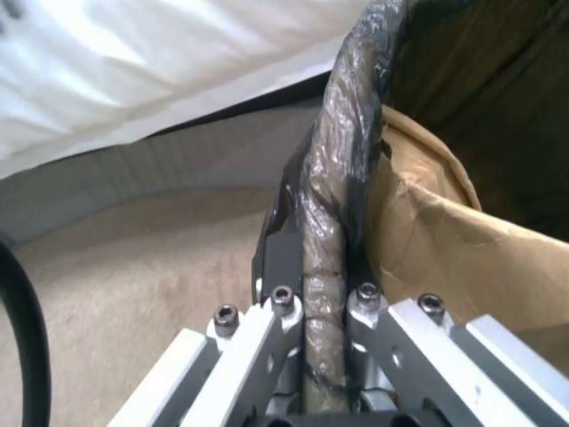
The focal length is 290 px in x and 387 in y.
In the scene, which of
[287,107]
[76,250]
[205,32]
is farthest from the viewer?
[76,250]

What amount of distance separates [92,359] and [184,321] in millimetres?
191

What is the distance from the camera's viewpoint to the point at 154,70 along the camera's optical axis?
0.44 m

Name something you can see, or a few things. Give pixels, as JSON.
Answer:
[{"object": "brown paper bag", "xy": [462, 238]}, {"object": "bin", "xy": [339, 147]}]

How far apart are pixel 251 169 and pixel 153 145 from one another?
9.06 inches

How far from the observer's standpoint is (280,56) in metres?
0.45

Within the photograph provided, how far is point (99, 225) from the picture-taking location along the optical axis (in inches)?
29.85

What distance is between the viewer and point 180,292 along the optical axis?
0.64 m

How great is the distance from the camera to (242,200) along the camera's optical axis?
2.424ft

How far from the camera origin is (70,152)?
54.3 cm

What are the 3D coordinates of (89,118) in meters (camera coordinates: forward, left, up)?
(0.478, 0.324, 0.119)

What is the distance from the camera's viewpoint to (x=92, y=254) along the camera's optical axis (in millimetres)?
717

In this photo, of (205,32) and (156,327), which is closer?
(205,32)

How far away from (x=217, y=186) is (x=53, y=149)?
0.34 meters

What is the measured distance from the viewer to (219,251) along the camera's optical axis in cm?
67.7

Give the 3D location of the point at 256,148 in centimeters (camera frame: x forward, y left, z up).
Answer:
(65.9, 6.4, 11.3)

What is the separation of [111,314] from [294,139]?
1.609ft

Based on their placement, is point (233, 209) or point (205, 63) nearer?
point (205, 63)
